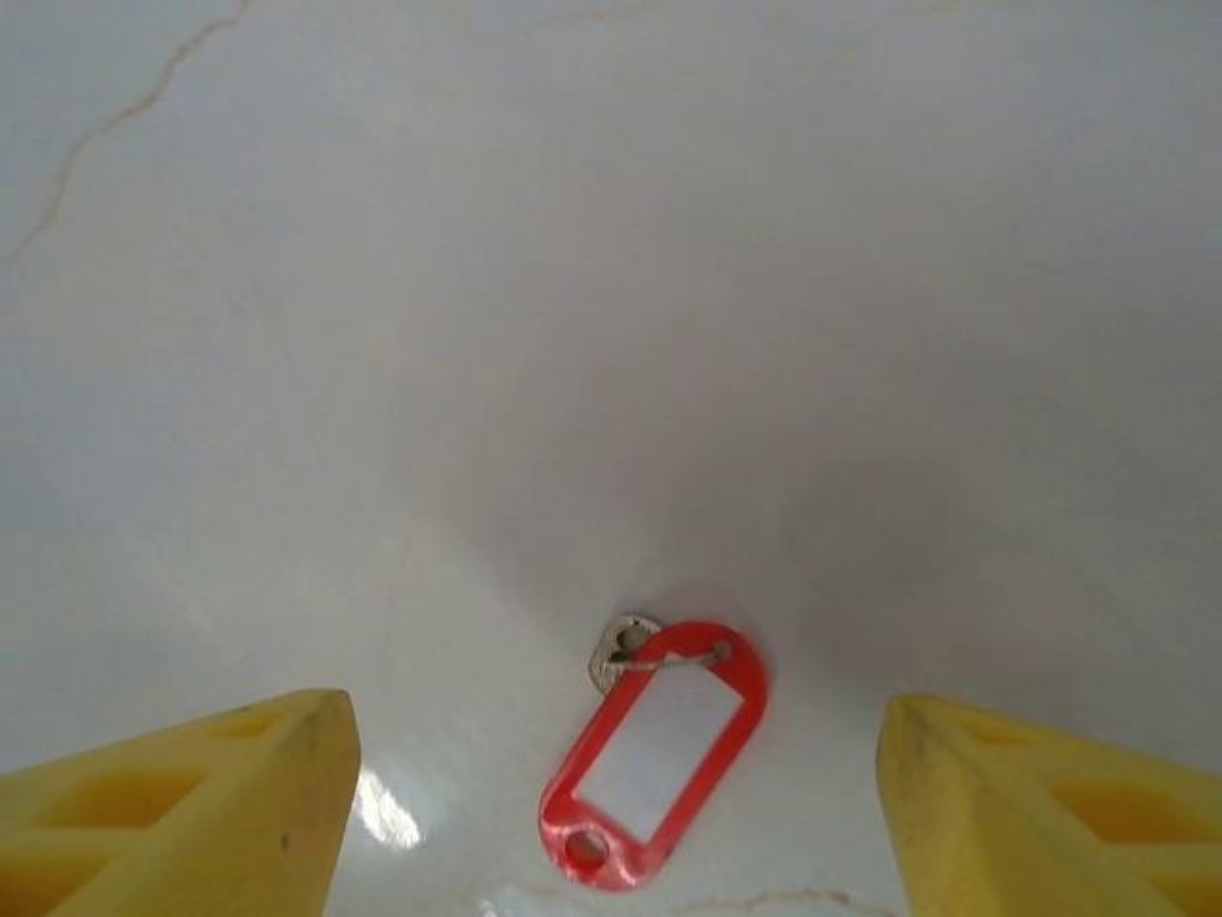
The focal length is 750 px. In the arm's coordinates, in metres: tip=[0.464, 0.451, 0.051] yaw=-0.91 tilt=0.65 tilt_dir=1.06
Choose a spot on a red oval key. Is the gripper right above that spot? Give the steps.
Red oval key: at (669, 730)
Going straight down, the gripper lands at: (664, 691)
Offset right in the picture ≈ 0.000 m
Offset up in the picture ≈ -0.006 m
Picture right, in the arm's axes = (cos(yaw), sin(yaw)) = (cos(-0.91), sin(-0.91)) = (0.614, -0.790)
Picture up, in the arm's axes = (-sin(yaw), cos(yaw)) = (0.790, 0.614)
Move = offset right * picture right + offset up * picture up = 0.000 * (0.614, -0.790) + (-0.006) * (0.790, 0.614) = (-0.005, -0.004) m
Goal = tip + move = (0.464, 0.451) + (-0.005, -0.004) = (0.459, 0.447) m
Distance to move = sqrt((-0.005)^2 + (-0.004)^2) = 0.006 m
Lined up (within 0.02 m)? 0.006 < 0.02, so yes
